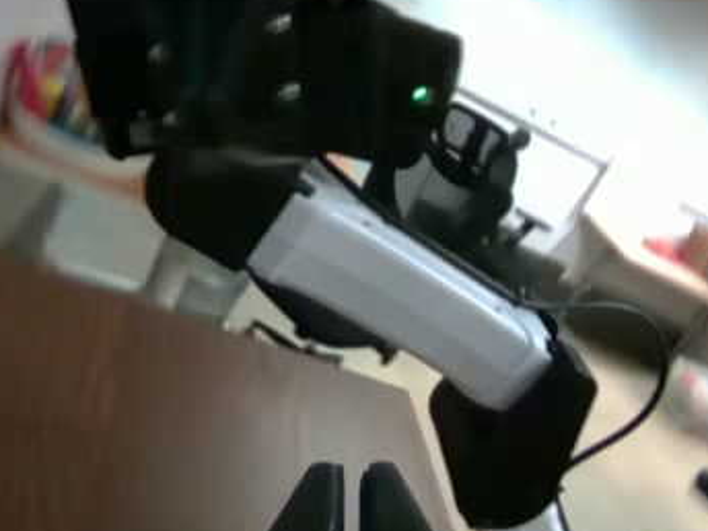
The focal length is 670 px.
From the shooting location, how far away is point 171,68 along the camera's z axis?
21.1cm

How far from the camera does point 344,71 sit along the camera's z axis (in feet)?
0.751

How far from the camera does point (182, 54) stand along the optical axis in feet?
0.685

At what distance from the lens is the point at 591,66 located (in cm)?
352.1

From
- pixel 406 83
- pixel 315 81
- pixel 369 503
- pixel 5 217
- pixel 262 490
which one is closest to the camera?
pixel 369 503

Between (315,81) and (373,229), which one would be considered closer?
(315,81)

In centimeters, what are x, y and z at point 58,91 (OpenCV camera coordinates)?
(-53.4, -31.4, 119.5)

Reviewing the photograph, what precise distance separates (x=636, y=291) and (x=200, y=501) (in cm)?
418.7

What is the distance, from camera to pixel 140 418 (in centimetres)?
75.8

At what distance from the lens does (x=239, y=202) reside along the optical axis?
31.4cm

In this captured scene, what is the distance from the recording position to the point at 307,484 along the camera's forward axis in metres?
0.084

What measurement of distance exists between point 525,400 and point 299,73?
23.7cm

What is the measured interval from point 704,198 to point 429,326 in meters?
4.126

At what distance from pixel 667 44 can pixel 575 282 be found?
5.142ft

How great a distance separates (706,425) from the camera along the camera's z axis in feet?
13.636

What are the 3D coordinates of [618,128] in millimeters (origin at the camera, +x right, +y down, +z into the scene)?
(1464, -759, 3701)

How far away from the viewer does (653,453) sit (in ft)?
12.238

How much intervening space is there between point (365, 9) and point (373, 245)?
0.140m

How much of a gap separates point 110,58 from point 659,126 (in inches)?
156.02

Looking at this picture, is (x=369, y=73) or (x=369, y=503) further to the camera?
(x=369, y=73)

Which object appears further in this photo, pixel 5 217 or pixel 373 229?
pixel 5 217

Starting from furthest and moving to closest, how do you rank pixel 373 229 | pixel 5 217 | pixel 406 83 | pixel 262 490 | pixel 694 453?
pixel 694 453 > pixel 5 217 > pixel 262 490 > pixel 373 229 > pixel 406 83

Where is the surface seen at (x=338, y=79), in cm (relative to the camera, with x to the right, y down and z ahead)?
(-0.5, -6.4, 22.9)
